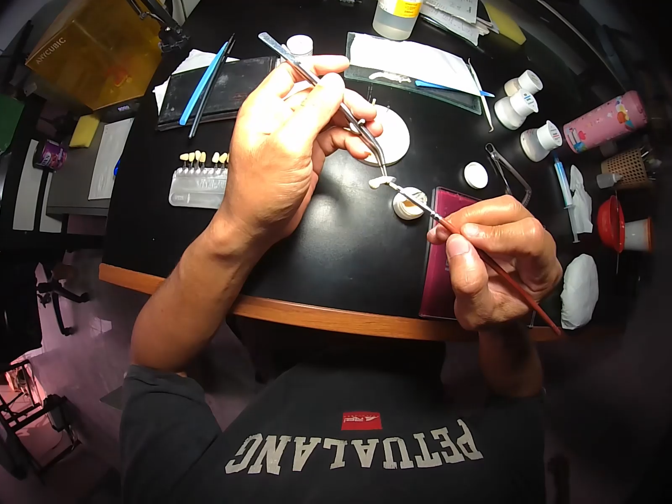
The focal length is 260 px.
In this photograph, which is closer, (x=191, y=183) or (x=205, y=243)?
(x=205, y=243)

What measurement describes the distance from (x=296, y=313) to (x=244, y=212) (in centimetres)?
14.8

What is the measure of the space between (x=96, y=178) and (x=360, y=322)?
0.679 meters

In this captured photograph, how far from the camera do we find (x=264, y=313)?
0.262 meters

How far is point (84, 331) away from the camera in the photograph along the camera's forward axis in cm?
92.3

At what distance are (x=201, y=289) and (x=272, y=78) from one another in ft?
0.545

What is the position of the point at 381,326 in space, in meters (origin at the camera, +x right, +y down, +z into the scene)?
(0.051, 0.081, 0.272)

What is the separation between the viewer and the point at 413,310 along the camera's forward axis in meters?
0.276

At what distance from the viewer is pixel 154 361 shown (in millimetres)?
206

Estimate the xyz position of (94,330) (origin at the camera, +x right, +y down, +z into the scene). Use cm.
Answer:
(-140.3, 45.3, 95.3)

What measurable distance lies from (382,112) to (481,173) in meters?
0.144

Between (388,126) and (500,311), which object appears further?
(388,126)

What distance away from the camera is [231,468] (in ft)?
0.548

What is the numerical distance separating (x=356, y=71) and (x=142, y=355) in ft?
1.397

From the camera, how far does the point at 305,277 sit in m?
0.270

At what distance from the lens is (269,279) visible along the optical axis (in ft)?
0.875

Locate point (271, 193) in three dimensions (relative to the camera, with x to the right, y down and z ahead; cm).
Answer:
(-3.6, -3.3, 14.0)

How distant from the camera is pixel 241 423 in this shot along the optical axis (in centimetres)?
25.6

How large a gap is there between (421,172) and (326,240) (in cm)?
13.7

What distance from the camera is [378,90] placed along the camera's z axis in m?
0.281
